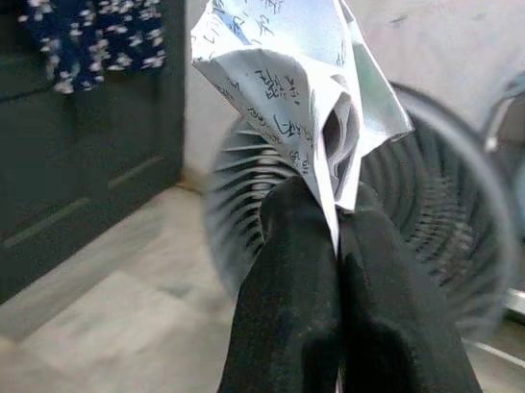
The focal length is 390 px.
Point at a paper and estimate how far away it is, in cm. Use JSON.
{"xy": [316, 111], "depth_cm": 7.8}
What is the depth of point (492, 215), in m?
0.24
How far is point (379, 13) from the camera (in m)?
0.92
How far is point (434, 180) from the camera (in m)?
0.26
